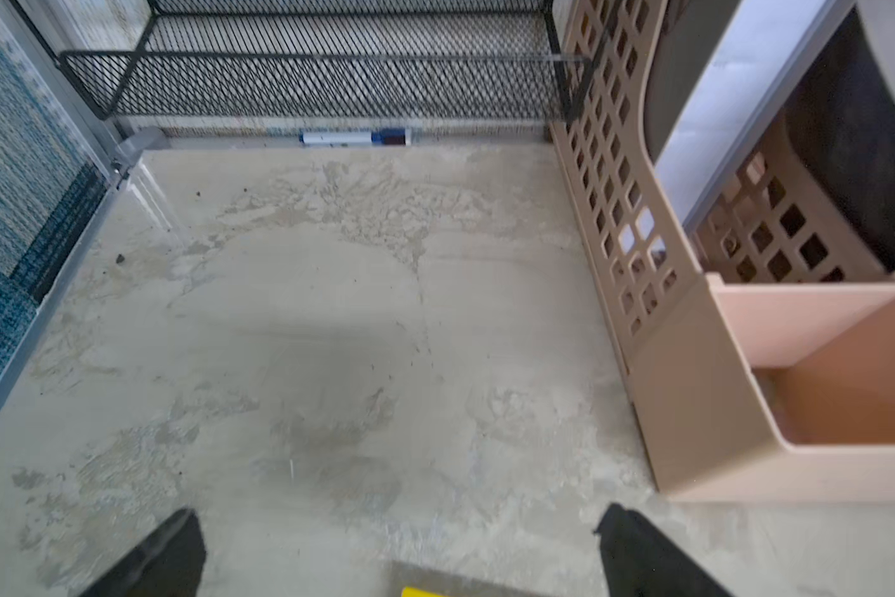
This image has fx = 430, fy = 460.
Quick one: in the hand's frame, is the marker at column 352, row 137 up or down from the tool line, and how far? Report lengths in cm.
up: 2.6
Suppose you drive the end effector forward by 90 cm. Would you still come up short of the marker at column 352, row 137? Answer yes or no.
no
does the gripper need to shift left to line up with the marker at column 352, row 137
Answer yes or no.
yes
